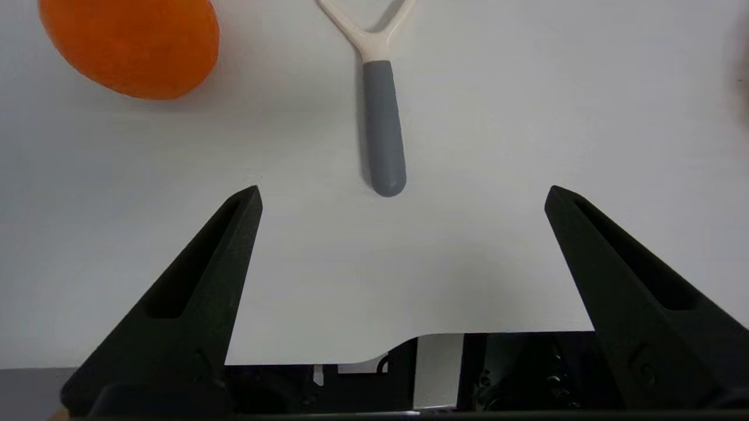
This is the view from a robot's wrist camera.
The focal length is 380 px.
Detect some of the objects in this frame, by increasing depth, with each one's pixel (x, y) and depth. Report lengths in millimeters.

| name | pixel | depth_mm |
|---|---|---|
| orange fruit | [157, 49] | 177 |
| gray handled peeler | [384, 141] | 239 |

